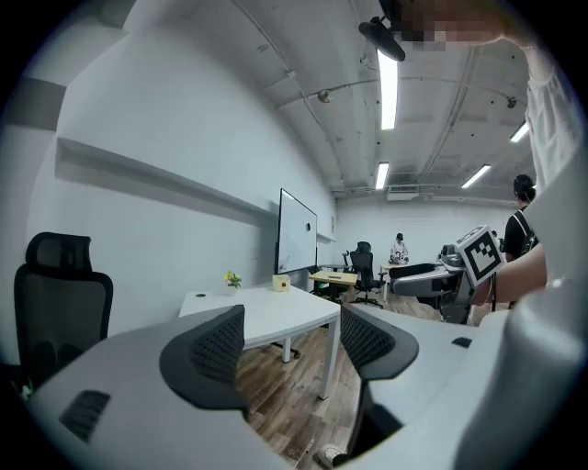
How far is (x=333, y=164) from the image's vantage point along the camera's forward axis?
316.8 centimetres

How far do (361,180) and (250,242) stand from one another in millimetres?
4095

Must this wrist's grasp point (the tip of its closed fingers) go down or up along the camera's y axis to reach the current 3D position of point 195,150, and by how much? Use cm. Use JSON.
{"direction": "up", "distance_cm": 61.2}

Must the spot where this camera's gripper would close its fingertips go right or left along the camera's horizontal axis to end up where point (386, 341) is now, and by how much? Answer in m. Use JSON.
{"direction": "right", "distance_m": 0.034}

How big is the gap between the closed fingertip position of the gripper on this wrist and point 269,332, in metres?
0.46

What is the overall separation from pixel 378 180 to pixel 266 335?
3924 mm

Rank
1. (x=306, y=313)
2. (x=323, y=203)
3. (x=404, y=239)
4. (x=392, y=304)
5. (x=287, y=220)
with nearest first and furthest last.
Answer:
(x=306, y=313), (x=287, y=220), (x=392, y=304), (x=323, y=203), (x=404, y=239)

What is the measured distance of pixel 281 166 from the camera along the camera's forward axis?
1702 millimetres

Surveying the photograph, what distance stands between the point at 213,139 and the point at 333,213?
4.24 metres

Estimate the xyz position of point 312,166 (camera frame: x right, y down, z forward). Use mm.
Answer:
(420, -1569, 2895)

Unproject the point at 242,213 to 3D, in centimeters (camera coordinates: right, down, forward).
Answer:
(-50.5, -22.3, 128.6)

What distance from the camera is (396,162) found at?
3.00 metres

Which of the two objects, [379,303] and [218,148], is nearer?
[218,148]

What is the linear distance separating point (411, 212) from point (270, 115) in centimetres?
522.1

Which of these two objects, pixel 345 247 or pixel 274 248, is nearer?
pixel 274 248

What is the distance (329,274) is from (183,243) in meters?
1.79

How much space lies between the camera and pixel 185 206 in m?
0.79

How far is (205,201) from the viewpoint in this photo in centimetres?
93.4

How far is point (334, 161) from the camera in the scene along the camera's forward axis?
2.97 meters

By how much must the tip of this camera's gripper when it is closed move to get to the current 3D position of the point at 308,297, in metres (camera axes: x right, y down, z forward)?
(0.085, 0.354, 0.756)

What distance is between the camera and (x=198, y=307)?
56.1 centimetres

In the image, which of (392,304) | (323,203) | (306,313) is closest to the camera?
(306,313)

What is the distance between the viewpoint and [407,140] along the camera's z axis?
217.8cm

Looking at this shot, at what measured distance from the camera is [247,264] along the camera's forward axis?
1350 millimetres

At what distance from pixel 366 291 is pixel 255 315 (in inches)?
89.69

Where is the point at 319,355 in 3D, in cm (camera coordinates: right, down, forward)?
(26.5, 126.3, 118.0)
